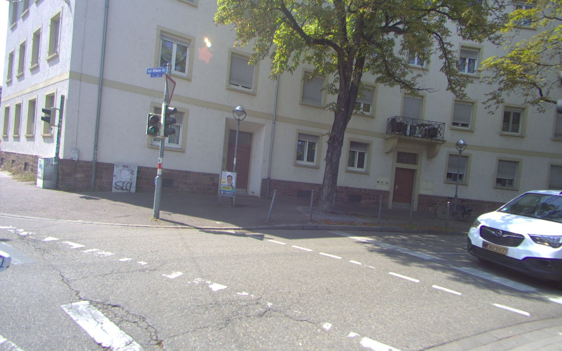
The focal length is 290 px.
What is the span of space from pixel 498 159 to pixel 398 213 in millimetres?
7769

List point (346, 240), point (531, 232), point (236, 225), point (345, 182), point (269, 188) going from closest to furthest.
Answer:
point (531, 232)
point (346, 240)
point (236, 225)
point (269, 188)
point (345, 182)

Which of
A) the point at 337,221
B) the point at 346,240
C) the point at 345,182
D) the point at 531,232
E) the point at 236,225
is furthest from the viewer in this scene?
the point at 345,182

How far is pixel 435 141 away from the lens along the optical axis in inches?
616

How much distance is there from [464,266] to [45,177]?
13257mm

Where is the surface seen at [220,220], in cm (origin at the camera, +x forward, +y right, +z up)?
(884, -188, -108)

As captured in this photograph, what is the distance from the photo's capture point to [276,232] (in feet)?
26.5

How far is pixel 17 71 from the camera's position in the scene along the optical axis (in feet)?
49.4

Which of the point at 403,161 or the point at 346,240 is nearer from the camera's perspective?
the point at 346,240

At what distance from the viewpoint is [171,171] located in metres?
12.3

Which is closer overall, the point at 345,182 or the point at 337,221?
the point at 337,221

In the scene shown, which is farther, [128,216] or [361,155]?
[361,155]

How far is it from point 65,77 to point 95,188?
400 centimetres

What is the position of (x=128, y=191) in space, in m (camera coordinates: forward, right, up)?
(11.22, -5.97, -0.30)

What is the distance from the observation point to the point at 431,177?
16.7 meters

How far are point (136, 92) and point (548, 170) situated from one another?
2210 cm

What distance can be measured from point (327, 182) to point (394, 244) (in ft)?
13.9

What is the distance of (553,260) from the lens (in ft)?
16.2

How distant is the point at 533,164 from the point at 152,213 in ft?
66.8

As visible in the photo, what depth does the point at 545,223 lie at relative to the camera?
5480 mm

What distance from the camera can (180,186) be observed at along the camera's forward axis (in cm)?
1250

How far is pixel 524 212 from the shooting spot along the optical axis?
5500mm

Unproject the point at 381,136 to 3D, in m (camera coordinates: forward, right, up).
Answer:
(16.11, 5.55, 2.53)
